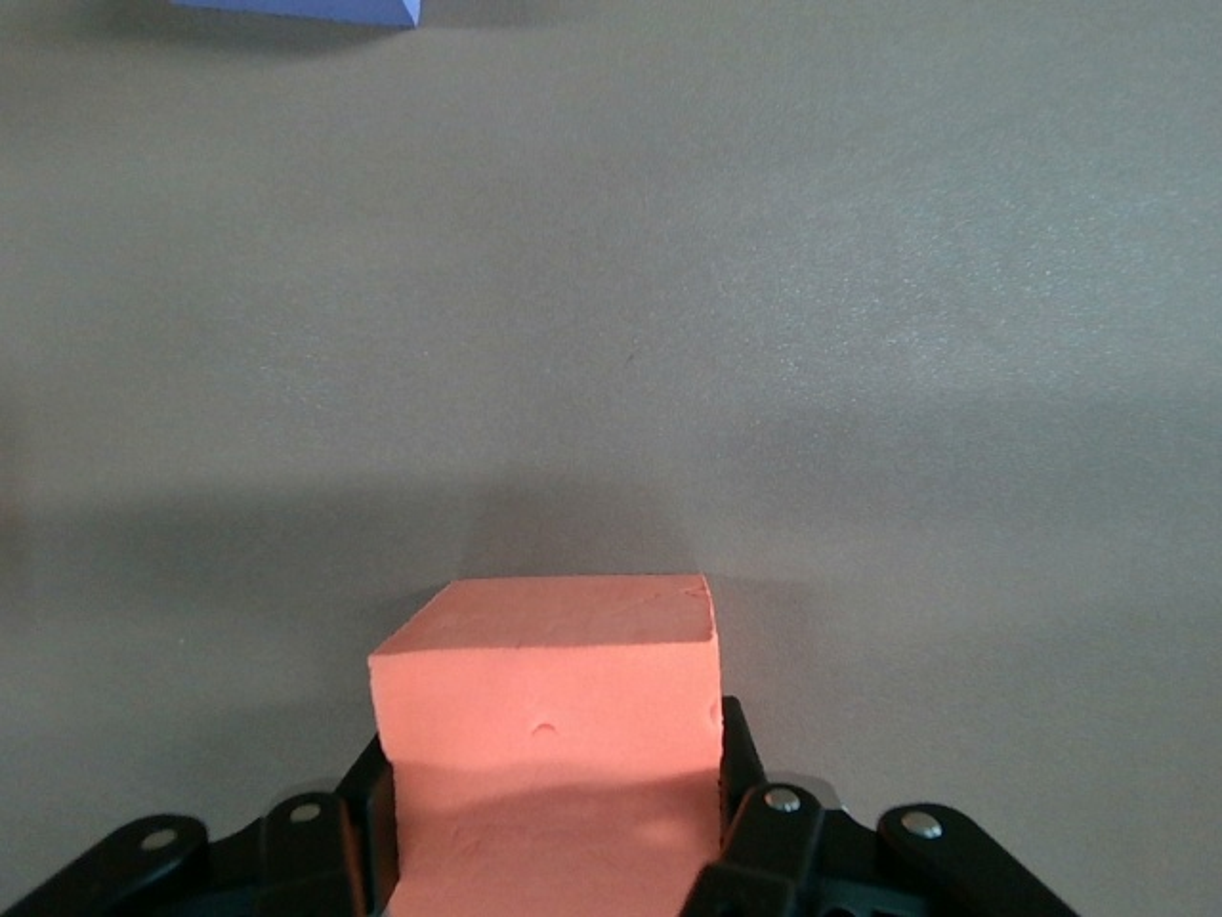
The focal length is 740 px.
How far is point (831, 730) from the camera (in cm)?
18.4
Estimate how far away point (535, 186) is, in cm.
17.7
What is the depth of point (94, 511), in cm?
18.4
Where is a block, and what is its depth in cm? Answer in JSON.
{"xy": [548, 707], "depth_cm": 12.3}
